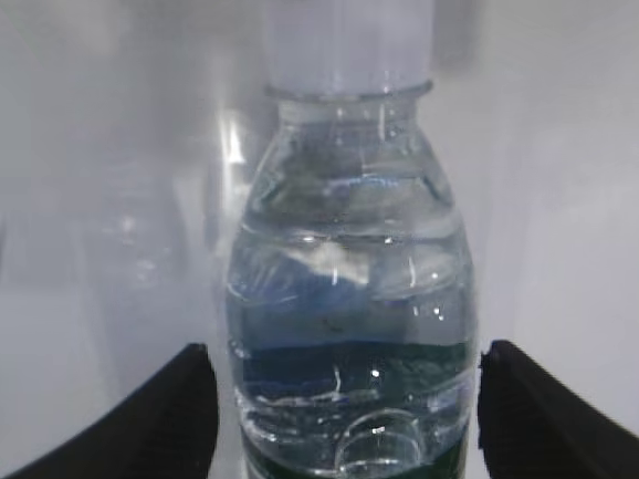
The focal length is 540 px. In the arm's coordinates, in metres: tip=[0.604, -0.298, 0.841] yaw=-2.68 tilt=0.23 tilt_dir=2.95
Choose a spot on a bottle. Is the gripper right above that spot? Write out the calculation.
Bottle: at (379, 448)
Spot straight below the gripper: (325, 285)
Gap right in the image: about 0.005 m
Gap up in the image: about -0.019 m
Image right, in the arm's axes = (cos(yaw), sin(yaw)) = (cos(-2.68), sin(-2.68)) = (-0.895, -0.445)
Image up, in the arm's axes = (-sin(yaw), cos(yaw)) = (0.445, -0.895)
Move = gap right * image right + gap up * image up = 0.005 * (-0.895, -0.445) + (-0.019) * (0.445, -0.895) = (-0.013, 0.015) m
Goal = tip + move = (0.604, -0.298) + (-0.013, 0.015) = (0.591, -0.283) m
Length of the move = sqrt((-0.013)^2 + 0.015^2) = 0.01985 m
Lined up (within 0.02 m)? 0.01985 < 0.02, so yes
